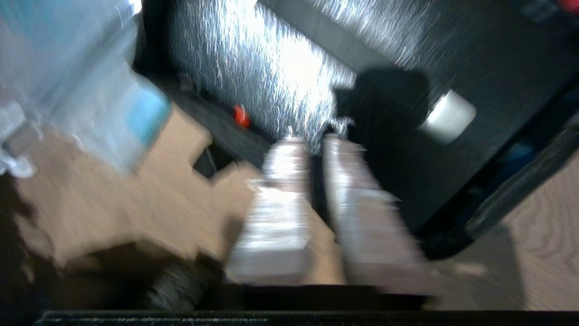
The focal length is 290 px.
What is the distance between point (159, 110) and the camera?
41.2 cm

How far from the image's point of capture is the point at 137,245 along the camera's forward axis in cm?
49.1

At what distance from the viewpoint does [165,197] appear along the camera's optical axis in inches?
17.99

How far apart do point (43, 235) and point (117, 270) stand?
0.150 meters

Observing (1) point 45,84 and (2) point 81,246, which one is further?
(2) point 81,246

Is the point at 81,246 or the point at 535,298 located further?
the point at 81,246

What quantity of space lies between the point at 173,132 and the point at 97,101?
0.104 meters

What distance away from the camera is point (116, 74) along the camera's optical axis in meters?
0.385

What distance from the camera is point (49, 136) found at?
0.474m

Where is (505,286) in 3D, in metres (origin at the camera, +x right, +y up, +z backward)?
(0.286, -0.161, -0.383)

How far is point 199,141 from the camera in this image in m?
0.424

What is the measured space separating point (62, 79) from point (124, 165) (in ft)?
0.449

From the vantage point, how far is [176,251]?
479 millimetres

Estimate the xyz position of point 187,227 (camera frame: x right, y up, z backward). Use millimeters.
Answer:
(-166, -98, -463)

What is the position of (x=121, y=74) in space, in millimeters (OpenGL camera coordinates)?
(-228, 121, -388)

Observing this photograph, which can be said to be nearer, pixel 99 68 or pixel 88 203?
pixel 99 68

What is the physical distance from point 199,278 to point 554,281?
1.533 ft

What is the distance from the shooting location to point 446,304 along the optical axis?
0.410m

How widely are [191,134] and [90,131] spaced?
0.144m

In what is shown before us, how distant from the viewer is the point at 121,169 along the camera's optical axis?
0.439m

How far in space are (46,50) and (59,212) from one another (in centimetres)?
28.1
